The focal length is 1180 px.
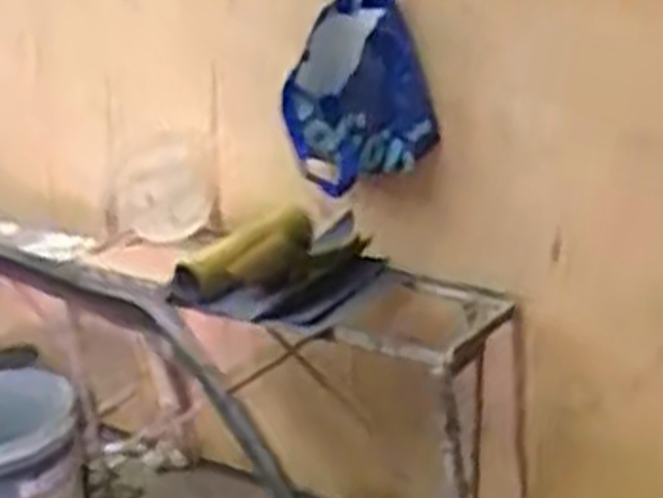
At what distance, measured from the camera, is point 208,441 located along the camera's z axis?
230.1 centimetres

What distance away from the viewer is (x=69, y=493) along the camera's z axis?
7.077ft

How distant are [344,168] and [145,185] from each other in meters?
0.388

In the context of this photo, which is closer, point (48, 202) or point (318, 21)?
point (318, 21)

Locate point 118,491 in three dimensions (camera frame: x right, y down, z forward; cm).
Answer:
(-41.3, 47.0, 232.2)

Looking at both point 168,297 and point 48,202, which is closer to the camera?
point 168,297

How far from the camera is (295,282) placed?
1.883 meters

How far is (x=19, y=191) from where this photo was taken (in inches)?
91.38

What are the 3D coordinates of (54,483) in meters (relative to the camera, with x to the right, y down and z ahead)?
(-0.475, 0.402, 2.053)

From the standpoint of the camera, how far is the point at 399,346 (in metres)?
1.575

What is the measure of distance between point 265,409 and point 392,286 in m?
0.370

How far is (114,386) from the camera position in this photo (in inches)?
91.87

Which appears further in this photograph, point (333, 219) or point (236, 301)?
point (333, 219)

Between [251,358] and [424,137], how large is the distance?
0.462 metres

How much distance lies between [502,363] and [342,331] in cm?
30.9

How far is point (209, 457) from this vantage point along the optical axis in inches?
91.56

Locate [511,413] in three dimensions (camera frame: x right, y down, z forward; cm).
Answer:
(28.3, 25.8, 185.5)

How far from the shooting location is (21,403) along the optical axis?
2289 mm

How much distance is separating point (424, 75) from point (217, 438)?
822 mm

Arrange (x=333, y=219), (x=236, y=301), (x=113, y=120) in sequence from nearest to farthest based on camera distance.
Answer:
(x=236, y=301) < (x=333, y=219) < (x=113, y=120)

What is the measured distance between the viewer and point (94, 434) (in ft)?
7.680

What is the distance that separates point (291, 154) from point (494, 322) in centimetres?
43.6

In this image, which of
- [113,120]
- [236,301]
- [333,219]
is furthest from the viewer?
[113,120]
